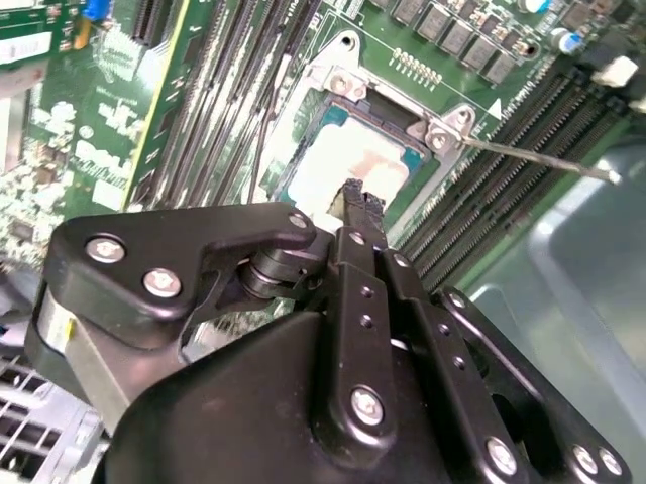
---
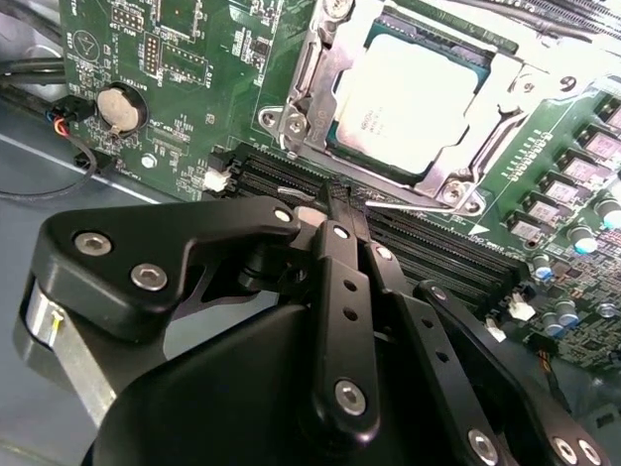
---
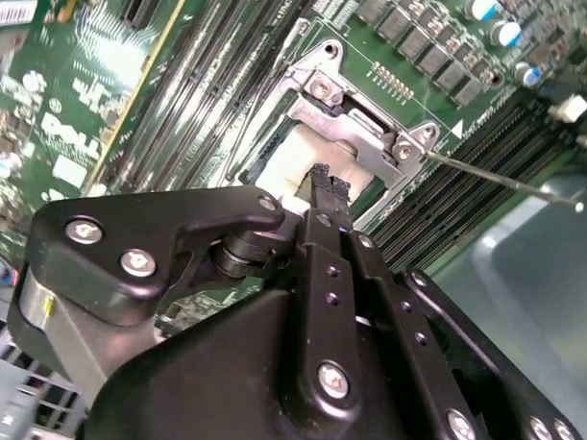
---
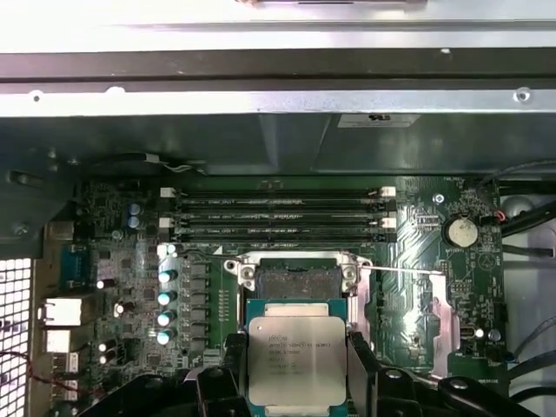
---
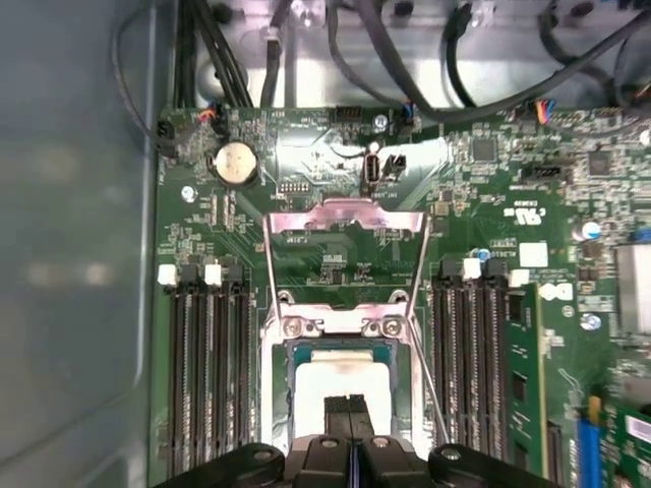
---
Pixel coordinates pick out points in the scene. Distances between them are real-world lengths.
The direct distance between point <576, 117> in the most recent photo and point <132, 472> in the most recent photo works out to 11in.
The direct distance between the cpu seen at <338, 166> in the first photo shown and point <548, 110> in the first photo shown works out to 3in.
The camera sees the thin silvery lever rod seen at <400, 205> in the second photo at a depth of 7in.
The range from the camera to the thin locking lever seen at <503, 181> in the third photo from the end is 5in.
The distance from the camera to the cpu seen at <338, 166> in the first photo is 7in.
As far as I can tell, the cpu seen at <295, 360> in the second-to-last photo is 6in from the camera.
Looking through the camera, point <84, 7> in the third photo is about 6in away.
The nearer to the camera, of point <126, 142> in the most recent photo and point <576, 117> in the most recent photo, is point <126, 142> in the most recent photo.
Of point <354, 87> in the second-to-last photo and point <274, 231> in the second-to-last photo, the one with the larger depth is point <274, 231> in the second-to-last photo.
